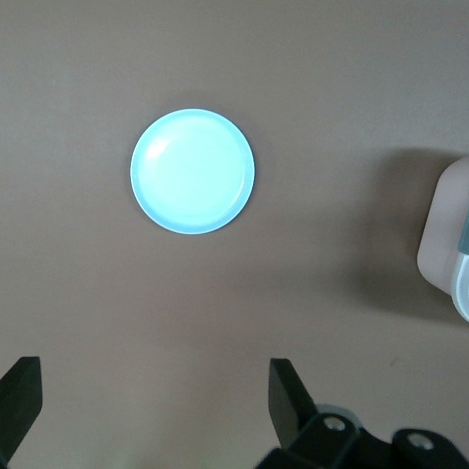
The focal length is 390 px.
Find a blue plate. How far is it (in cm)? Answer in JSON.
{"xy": [192, 159], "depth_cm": 58.9}
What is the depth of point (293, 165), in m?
0.589
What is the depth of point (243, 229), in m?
0.608
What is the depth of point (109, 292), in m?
0.637
